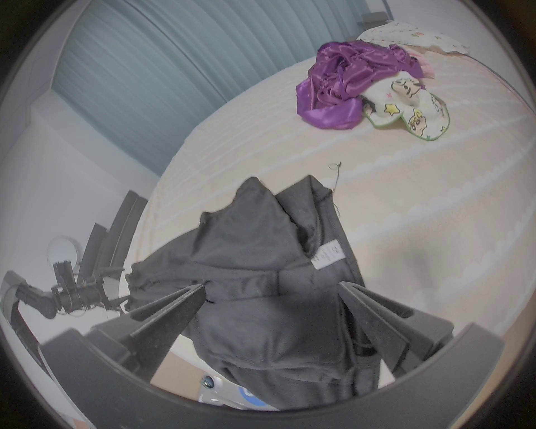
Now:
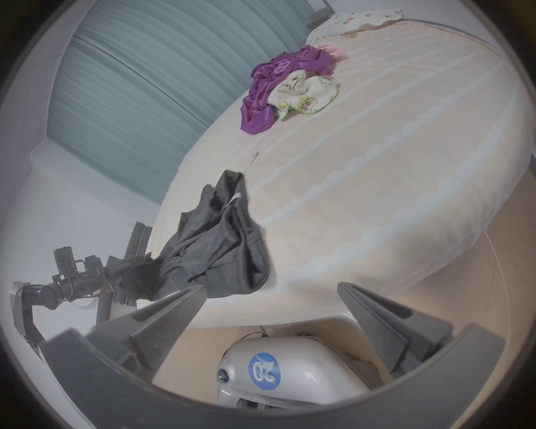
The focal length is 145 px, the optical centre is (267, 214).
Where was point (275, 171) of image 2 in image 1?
[388, 218]
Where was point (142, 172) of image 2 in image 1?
[143, 138]
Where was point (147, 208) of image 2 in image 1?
[144, 178]
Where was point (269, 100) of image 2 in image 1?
[368, 93]
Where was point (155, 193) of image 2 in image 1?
[156, 163]
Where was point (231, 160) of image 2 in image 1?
[281, 156]
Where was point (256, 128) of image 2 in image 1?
[330, 122]
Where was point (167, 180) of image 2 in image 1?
[169, 151]
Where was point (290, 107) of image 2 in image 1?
[400, 117]
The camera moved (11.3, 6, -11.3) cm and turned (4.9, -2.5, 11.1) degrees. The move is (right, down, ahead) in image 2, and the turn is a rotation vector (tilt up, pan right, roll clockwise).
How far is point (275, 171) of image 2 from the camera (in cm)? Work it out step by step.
Same point in image 1: (388, 218)
Lens distortion: too large to triangulate
Depth by eye ≈ 22.7 cm
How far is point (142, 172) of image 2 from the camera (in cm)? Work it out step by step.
Same point in image 1: (143, 138)
Lens distortion: too large to triangulate
Depth by eye ≈ 162.7 cm
